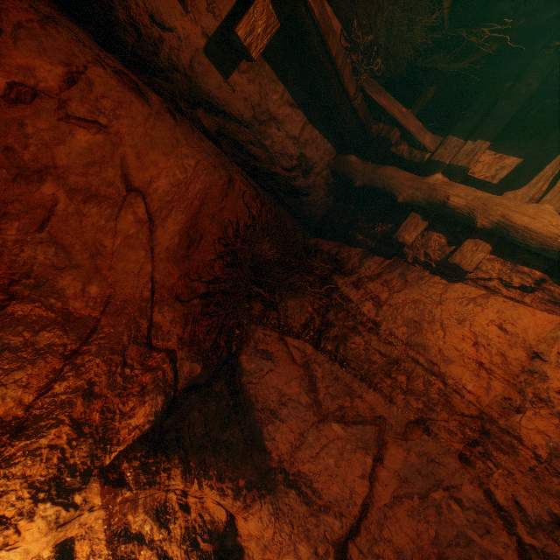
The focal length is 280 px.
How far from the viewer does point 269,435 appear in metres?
3.67

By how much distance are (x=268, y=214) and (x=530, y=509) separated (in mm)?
3823

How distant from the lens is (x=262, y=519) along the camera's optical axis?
3141 mm

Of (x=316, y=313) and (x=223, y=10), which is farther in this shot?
(x=316, y=313)

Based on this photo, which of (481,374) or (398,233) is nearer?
(481,374)

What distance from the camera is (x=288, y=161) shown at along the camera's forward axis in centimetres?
381

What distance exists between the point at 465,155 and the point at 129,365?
442 centimetres

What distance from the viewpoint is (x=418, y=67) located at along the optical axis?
4.00 metres

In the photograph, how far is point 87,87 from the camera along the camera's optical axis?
7.38ft

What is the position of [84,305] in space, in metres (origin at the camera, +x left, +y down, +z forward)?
(1.72, 0.23, 2.46)

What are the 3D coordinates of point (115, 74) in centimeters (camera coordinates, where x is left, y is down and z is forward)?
(142, -178, 243)

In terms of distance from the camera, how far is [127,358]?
9.36 ft

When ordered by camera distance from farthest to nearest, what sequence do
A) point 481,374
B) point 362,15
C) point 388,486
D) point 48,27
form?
1. point 362,15
2. point 388,486
3. point 481,374
4. point 48,27

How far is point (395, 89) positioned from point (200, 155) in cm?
310

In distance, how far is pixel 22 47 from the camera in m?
1.94

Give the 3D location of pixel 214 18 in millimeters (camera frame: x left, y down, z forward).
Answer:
(606, -2427, 2602)

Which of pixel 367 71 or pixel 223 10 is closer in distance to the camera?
pixel 223 10

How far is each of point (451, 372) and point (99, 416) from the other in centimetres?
352

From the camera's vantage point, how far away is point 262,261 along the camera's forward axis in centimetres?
356

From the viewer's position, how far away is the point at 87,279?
2.45 m

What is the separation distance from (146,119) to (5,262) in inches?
66.0

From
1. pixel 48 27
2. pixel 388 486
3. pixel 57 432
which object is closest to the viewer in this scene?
pixel 48 27

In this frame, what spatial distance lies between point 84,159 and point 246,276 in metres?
2.07
